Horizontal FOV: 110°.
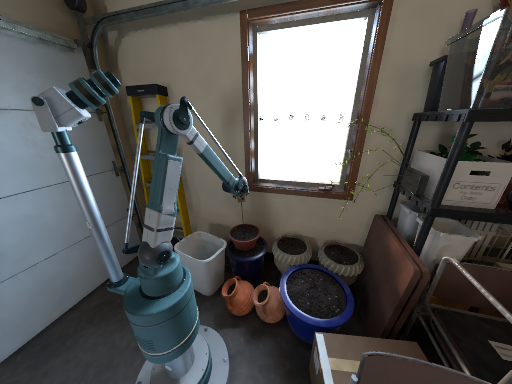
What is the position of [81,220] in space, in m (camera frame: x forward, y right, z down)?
(1.593, -1.542, 0.252)

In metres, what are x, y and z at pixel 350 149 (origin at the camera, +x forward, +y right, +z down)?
(1.457, 0.764, -0.344)

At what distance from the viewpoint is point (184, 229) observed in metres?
2.00

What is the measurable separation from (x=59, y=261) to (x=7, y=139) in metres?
0.96

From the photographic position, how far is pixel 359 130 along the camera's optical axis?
1361 millimetres

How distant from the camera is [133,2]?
148.7cm

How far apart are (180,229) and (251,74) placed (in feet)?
5.82

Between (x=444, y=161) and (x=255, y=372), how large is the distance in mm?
1696

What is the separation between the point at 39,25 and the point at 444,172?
108.27 inches

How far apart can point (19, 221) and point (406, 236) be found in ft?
9.02

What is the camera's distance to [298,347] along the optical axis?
1.29m

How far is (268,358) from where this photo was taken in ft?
4.04

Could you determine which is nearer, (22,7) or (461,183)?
(461,183)

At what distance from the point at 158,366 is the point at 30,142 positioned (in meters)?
1.71

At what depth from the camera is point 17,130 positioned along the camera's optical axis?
119.8cm

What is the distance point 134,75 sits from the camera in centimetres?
171.5

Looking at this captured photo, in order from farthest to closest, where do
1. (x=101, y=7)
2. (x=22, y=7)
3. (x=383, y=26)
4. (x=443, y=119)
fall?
(x=101, y=7) > (x=22, y=7) > (x=383, y=26) > (x=443, y=119)

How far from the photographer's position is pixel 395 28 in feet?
3.70

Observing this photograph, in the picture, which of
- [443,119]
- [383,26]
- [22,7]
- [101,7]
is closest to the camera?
[443,119]

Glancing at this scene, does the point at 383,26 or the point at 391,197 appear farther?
the point at 391,197

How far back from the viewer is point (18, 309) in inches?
50.26

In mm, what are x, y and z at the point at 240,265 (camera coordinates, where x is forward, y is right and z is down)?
(1628, -140, 664)

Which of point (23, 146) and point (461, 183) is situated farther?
point (23, 146)
